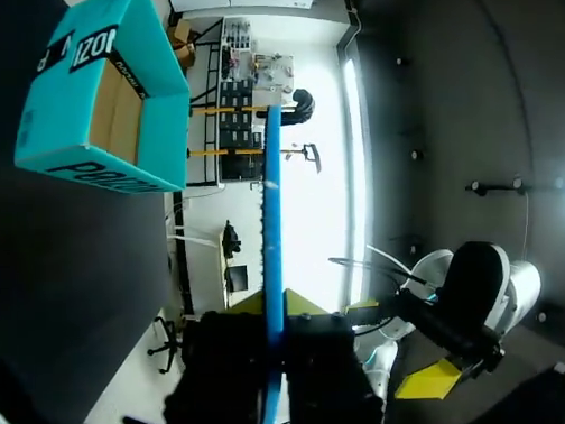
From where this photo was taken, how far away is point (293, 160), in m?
3.044

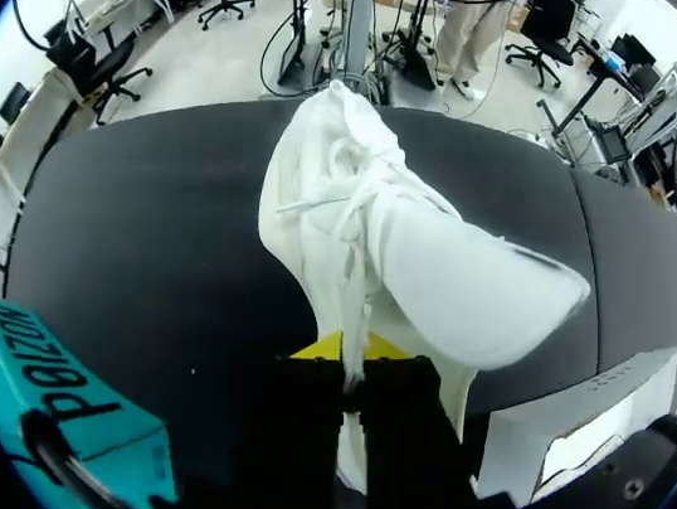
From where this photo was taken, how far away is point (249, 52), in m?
1.423

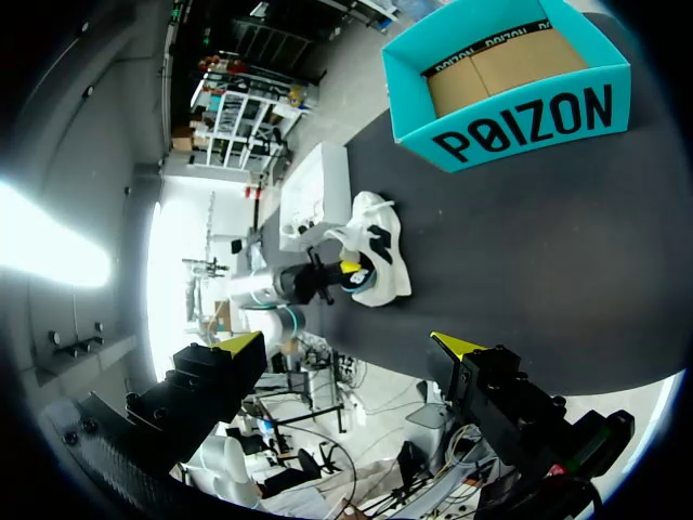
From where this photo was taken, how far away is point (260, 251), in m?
1.556

